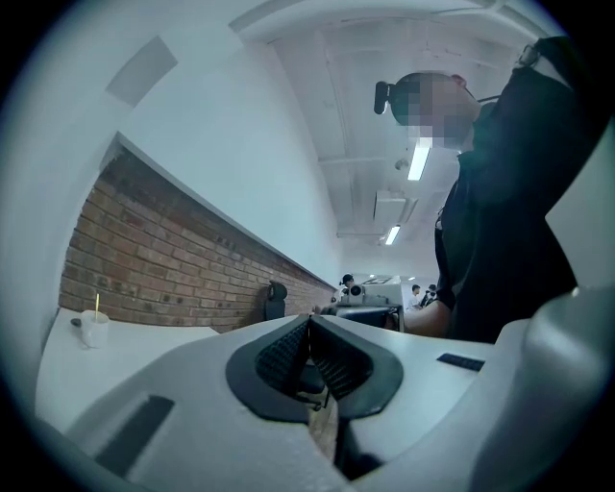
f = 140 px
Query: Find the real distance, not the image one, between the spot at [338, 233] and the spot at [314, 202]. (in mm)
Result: 2128mm
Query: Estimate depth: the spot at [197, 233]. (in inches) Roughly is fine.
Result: 28in
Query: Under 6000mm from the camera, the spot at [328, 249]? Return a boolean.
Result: true
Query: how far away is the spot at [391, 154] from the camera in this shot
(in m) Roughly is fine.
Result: 1.79m
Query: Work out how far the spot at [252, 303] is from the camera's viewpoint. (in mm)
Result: 1163mm
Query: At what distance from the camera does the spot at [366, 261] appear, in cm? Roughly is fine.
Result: 463cm
